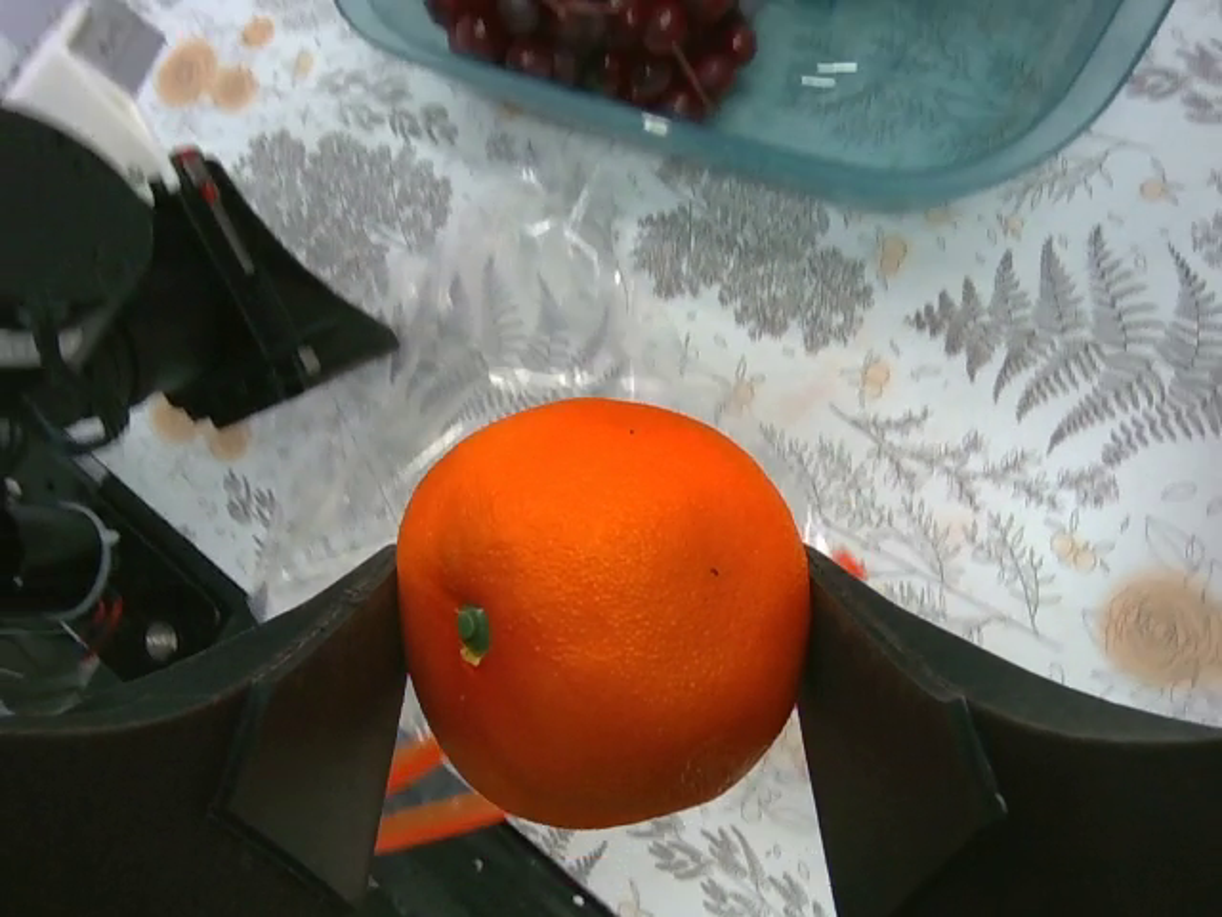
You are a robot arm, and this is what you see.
[request] Tell me how far into the scene the orange fruit at (602,574) sits, measured from the camera.
A. 4.2 inches
B. 8.3 inches
[reply] A
[request] Ignore everything else; how wide is the orange fruit at (602,574)?
A. 4.2 inches
B. 1.7 inches
C. 1.1 inches
D. 2.7 inches
[reply] D
